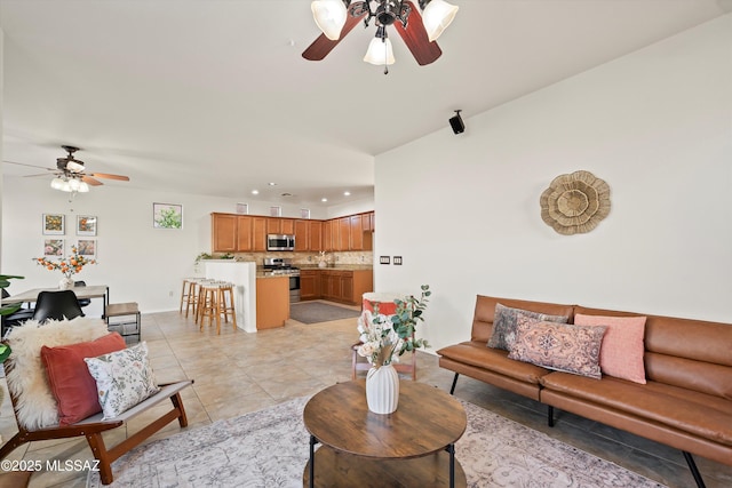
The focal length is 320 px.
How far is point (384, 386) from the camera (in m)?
1.745
